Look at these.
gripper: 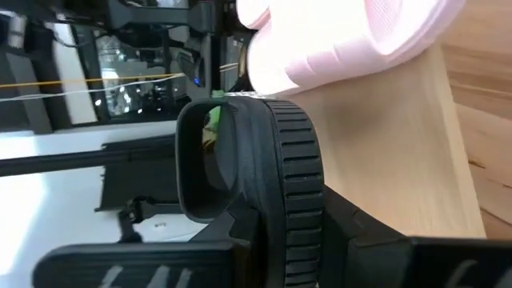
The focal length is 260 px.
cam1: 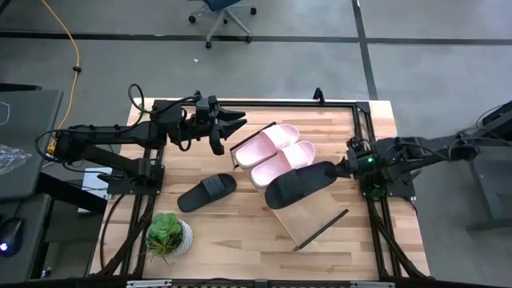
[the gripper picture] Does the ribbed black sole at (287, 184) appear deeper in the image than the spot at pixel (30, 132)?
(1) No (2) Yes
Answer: 1
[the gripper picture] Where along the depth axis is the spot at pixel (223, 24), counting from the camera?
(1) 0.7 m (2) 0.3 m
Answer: 1
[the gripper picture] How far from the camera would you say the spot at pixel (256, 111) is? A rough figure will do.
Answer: 0.1 m
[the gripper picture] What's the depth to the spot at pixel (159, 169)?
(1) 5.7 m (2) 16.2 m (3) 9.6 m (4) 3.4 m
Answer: 4
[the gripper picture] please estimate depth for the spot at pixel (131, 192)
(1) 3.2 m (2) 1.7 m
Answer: 1
